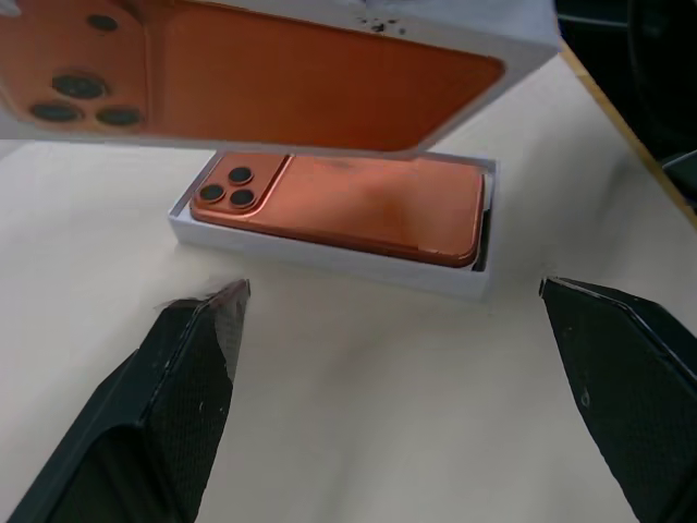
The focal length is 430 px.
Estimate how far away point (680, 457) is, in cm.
6.1
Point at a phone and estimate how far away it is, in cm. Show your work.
Location: (417, 209)
Endpoints: (207, 176), (482, 219)
Apparent span = sqrt((482 - 207)^2 + (219 - 176)^2) = 278 px
Physical span ≈ 15.4 cm
Distance = focal length * physical span / apparent span = 430 * 15.4 / 278 = 23.8 cm
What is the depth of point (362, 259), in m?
0.21
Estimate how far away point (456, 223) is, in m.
0.22
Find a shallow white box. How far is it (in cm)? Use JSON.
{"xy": [468, 282], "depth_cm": 20.8}
